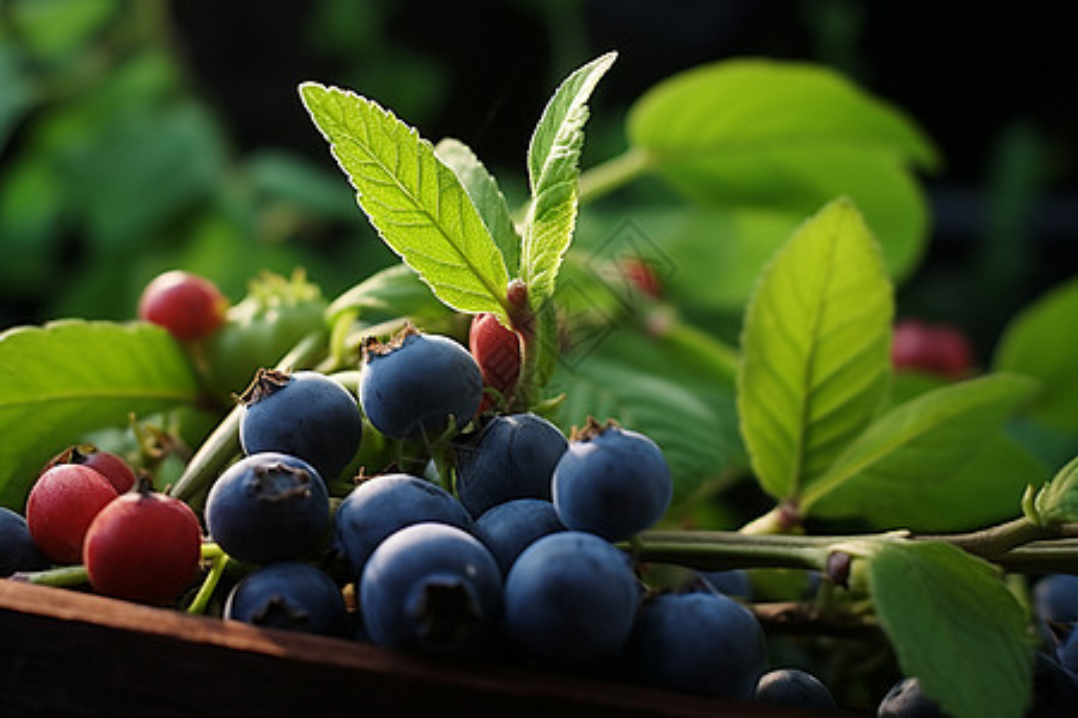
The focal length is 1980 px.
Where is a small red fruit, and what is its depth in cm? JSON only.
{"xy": [142, 546], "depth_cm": 20.0}
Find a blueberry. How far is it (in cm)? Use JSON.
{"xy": [432, 592], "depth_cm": 18.7}
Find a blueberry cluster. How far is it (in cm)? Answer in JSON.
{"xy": [465, 530], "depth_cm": 20.2}
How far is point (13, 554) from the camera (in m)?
0.217
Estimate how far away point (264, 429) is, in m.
0.211
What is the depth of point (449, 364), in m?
0.211
